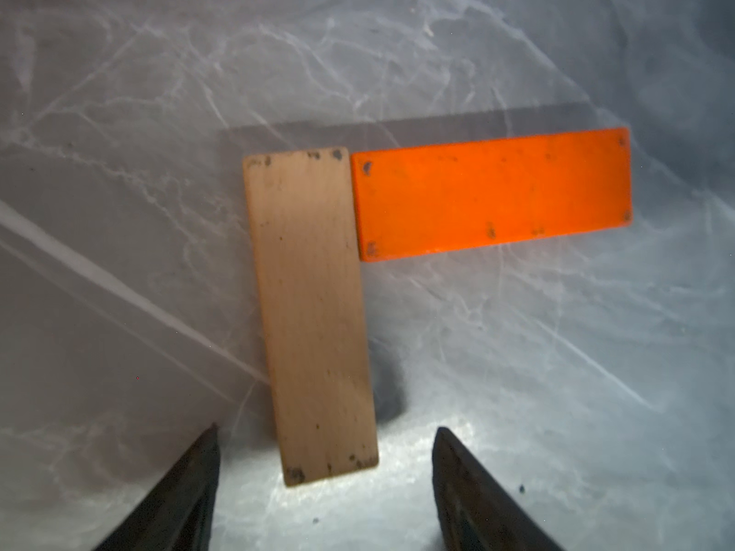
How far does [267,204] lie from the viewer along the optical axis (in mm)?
79

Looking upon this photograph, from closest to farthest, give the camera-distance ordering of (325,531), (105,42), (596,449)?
(105,42) → (325,531) → (596,449)

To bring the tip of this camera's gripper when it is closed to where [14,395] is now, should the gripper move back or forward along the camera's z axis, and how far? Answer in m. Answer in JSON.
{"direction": "back", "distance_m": 0.017}

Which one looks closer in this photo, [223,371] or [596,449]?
[223,371]

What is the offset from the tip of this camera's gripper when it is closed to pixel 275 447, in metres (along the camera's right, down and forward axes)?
(-0.018, 0.004, 0.004)

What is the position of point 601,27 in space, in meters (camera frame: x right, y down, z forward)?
(0.080, -0.081, 0.117)

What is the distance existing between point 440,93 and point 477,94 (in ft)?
0.043

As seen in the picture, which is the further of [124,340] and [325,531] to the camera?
[325,531]

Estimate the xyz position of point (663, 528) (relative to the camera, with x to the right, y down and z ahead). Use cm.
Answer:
(11.9, 9.7, 14.5)

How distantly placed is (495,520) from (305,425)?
48mm

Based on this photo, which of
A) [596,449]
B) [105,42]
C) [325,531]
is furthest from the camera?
[596,449]

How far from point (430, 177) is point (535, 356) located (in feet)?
0.247

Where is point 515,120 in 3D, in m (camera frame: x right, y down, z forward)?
(0.049, -0.049, 0.112)

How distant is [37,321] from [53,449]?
0.037 meters

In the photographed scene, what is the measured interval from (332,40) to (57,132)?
0.275 ft

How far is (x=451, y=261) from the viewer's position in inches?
4.35

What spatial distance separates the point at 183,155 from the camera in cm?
8.5

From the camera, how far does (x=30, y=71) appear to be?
73 mm

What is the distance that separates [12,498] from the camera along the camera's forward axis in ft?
0.264

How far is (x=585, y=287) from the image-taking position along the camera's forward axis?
12.5 cm

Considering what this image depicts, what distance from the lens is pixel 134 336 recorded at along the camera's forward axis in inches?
3.37

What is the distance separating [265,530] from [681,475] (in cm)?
16.7

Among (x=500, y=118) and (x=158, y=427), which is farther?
(x=500, y=118)

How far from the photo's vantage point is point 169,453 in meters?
0.091

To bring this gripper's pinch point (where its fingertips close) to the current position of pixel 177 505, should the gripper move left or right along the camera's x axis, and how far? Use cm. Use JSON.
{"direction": "left", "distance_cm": 2.8}

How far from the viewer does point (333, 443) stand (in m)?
0.089

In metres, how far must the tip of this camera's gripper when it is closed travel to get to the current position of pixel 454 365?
0.050
